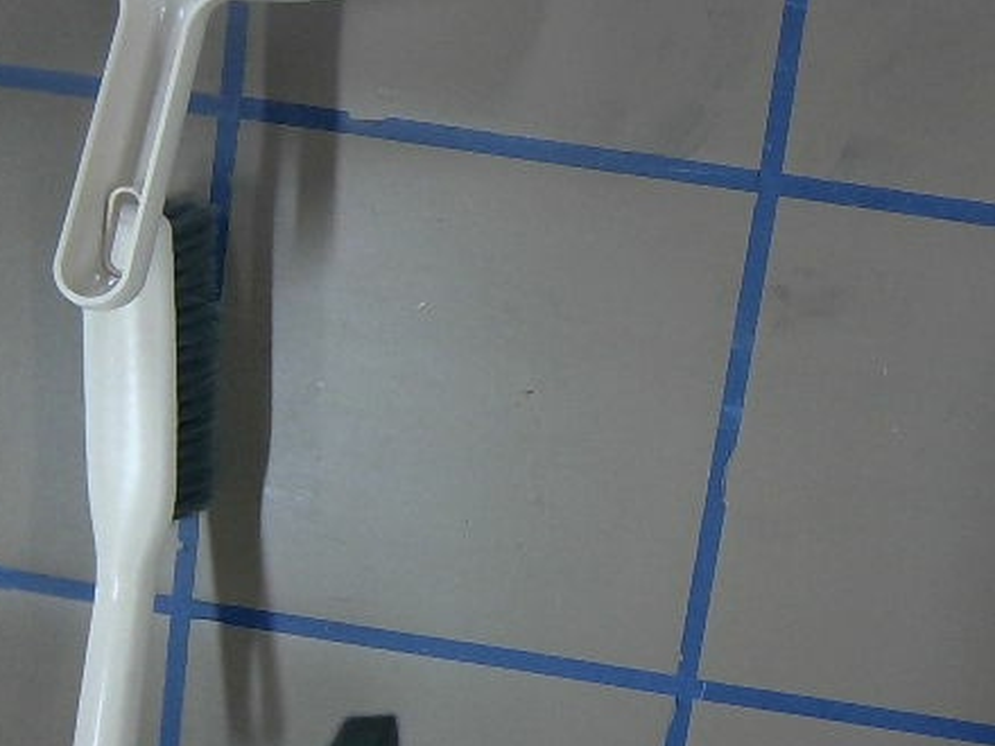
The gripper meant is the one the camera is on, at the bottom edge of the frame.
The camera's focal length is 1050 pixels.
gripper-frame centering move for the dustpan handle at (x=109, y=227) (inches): 8.3 left, 3.4 up
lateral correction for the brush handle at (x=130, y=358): left
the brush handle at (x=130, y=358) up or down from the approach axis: up
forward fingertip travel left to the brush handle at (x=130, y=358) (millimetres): 275
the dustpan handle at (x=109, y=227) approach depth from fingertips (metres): 0.242
